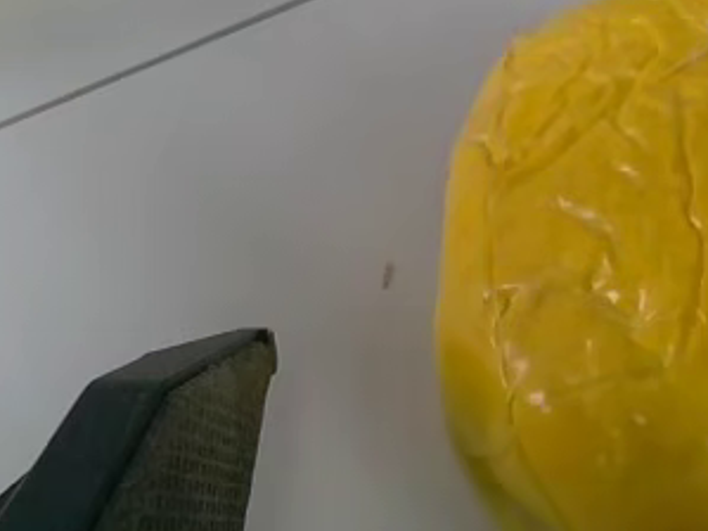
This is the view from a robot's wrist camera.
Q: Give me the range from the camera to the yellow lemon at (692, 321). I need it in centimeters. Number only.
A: 7.1
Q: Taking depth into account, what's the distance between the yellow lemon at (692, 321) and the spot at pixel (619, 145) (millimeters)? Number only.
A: 18
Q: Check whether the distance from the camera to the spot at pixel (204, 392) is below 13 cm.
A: Yes.
